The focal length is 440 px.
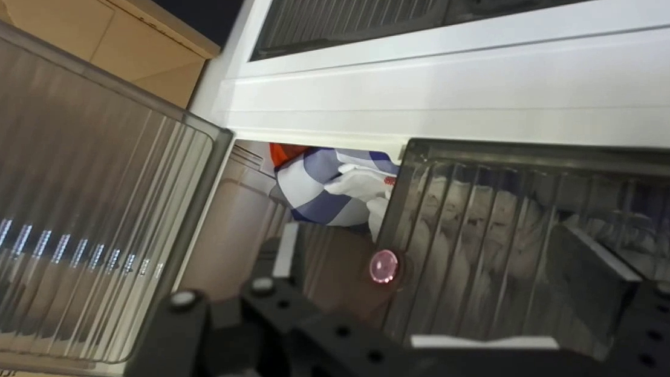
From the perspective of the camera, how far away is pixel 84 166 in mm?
310

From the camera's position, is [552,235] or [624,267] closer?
[624,267]

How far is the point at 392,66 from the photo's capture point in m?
0.238

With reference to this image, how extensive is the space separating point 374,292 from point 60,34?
1007mm

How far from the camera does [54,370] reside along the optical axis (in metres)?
0.309

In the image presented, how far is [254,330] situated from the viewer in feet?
0.372

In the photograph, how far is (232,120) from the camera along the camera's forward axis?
354 mm

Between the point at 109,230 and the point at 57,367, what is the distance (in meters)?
0.099

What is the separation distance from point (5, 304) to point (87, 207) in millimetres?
77

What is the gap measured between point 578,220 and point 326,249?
0.349m

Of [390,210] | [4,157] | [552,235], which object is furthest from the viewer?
[4,157]

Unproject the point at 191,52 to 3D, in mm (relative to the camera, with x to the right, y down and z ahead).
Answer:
(-357, -338, 1111)

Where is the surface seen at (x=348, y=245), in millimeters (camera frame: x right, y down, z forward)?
(16, 65, 506)

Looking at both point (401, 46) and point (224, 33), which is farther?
point (224, 33)

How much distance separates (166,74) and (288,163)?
0.803 meters

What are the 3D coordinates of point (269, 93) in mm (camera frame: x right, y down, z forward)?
(-48, -69, 323)

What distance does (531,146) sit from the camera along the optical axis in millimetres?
173

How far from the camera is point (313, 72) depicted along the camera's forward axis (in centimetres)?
28.9

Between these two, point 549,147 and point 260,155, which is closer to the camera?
point 549,147

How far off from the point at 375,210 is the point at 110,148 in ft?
0.708

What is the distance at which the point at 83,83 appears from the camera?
30.4 centimetres

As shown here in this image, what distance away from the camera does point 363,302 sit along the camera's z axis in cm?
19.8

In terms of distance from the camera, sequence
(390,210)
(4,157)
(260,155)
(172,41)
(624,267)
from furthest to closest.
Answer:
1. (172,41)
2. (260,155)
3. (4,157)
4. (390,210)
5. (624,267)
